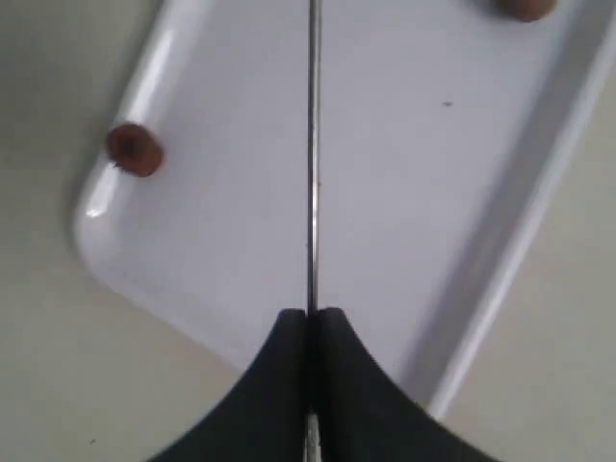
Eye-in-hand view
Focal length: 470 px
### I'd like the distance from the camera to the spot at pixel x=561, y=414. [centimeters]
19.0cm

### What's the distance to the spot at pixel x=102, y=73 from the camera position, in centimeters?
25.2cm

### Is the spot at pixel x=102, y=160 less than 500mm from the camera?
yes

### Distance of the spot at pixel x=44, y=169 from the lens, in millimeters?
258mm

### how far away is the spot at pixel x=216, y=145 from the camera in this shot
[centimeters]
23.3cm

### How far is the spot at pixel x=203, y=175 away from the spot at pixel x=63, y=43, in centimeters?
11.2cm

